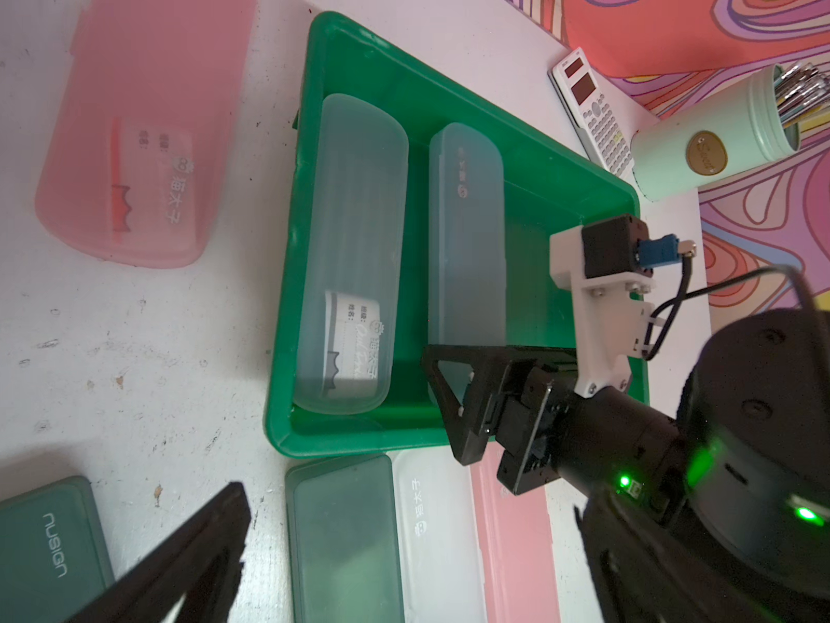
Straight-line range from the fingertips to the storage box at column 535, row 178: 34.5 cm.
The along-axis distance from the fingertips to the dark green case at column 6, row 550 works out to 2.6 cm.
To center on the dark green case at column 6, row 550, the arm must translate left.
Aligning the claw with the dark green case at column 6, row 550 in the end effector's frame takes 17.3 cm to the left and 6.5 cm down.
